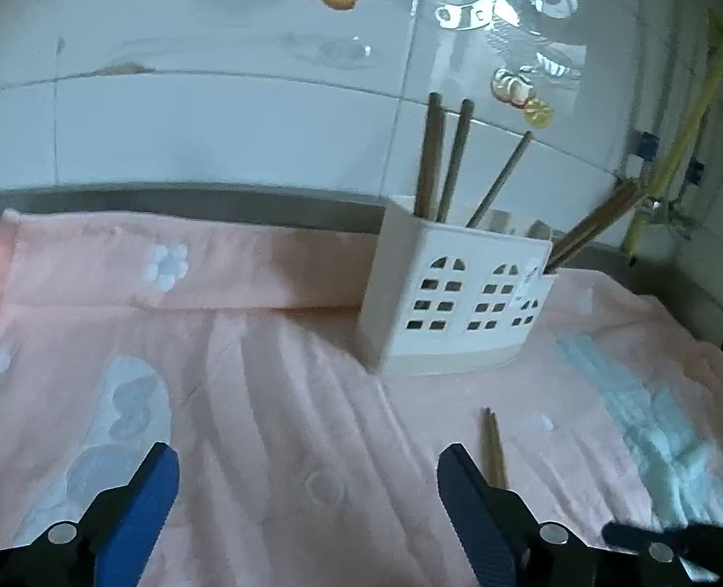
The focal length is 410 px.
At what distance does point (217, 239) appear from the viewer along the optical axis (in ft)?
1.18

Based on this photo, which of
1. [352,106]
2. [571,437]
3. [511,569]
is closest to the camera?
[511,569]

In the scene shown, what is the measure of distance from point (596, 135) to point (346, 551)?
56.0cm

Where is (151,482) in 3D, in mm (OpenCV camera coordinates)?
(-50, 45, 83)

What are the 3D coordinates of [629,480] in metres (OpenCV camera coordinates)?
(0.260, 0.162, 0.298)

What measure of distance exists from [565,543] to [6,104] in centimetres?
47.7

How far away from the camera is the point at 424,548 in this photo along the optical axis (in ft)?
0.70

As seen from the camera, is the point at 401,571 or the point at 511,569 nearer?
the point at 511,569

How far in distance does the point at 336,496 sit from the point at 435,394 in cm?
14.4

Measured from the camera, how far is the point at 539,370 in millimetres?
427

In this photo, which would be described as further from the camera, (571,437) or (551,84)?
(551,84)

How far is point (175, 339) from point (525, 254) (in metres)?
0.31

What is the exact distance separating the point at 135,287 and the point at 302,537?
0.27 meters

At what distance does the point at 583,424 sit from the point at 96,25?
0.59m

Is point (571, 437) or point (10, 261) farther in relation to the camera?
point (571, 437)

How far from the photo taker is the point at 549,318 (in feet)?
1.76

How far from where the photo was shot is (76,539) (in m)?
0.06

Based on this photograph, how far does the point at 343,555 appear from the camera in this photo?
201 millimetres

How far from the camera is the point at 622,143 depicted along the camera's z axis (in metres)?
0.49

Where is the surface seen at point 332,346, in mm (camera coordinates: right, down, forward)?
(-27, 48, 374)

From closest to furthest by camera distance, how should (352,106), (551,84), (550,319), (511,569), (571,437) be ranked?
1. (511,569)
2. (571,437)
3. (352,106)
4. (551,84)
5. (550,319)

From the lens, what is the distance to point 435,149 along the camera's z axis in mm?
244

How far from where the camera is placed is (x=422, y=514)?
0.779ft
